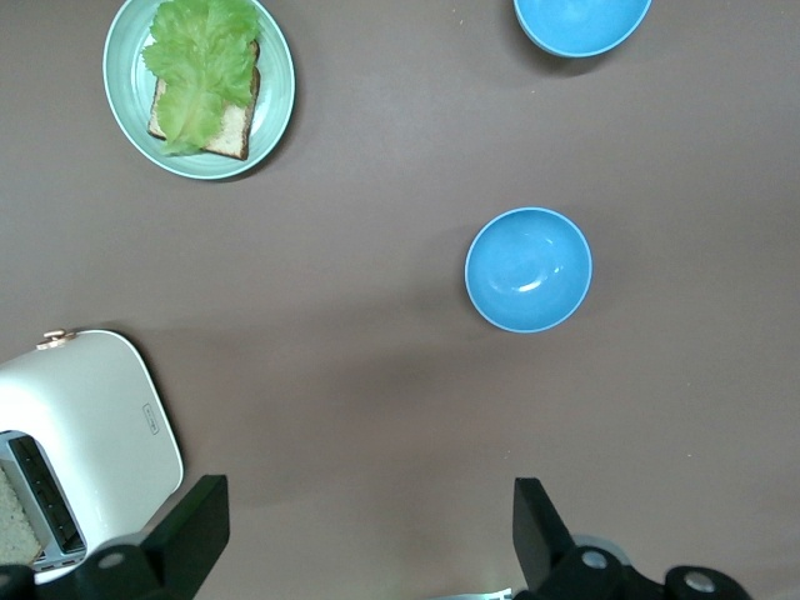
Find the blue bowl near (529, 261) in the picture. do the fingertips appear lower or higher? In the picture, the fingertips appear lower than the blue bowl near (529, 261).
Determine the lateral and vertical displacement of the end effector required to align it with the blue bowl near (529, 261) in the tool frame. To center the blue bowl near (529, 261) on the tool axis, the gripper moves 0.152 m right and 0.077 m up.
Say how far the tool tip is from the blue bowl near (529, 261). The distance separating the blue bowl near (529, 261) from the fingertips is 0.428 m.
